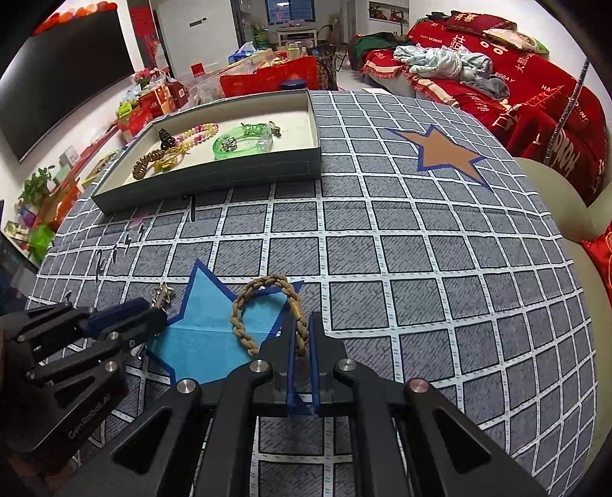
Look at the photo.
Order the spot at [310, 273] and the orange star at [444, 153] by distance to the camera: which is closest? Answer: Weighing the spot at [310, 273] against the orange star at [444, 153] for camera distance, the nearer is the spot at [310, 273].
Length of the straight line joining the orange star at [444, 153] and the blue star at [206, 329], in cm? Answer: The direct distance between the orange star at [444, 153] and the blue star at [206, 329] works out to 33.2 cm.
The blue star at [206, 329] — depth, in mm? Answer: The distance between the lens and the blue star at [206, 329] is 147 mm.
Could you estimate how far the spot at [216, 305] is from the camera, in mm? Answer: From the lens, the spot at [216, 305] is about 157 mm away.
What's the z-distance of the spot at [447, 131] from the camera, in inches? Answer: Measured from the camera, the spot at [447, 131] is 11.1 in away.
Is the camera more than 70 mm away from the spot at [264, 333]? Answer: yes
